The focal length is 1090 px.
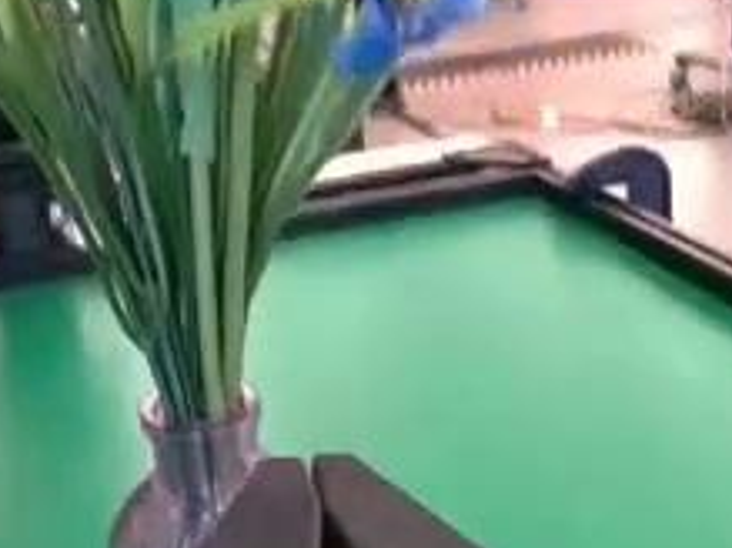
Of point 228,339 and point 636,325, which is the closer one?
point 228,339

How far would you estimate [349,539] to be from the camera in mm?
85

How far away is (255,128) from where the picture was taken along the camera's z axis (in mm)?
231

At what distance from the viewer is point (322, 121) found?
0.238 m

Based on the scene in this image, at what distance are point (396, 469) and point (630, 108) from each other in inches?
153.24

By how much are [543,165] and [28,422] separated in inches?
17.15

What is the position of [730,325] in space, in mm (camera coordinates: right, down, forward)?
(183, 28, 595)

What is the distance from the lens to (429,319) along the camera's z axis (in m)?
0.629

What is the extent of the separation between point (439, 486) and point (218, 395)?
0.748ft

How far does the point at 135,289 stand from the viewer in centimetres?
24.1

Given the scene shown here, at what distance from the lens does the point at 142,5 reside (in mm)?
209

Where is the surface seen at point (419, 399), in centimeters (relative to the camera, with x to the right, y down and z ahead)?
(2.4, 6.1, 53.6)

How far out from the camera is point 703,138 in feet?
12.839

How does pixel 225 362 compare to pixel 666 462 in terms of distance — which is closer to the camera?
pixel 225 362

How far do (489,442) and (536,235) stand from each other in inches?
10.87

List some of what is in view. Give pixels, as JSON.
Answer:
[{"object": "clear vase", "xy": [172, 509]}]

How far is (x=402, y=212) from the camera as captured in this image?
80.1cm
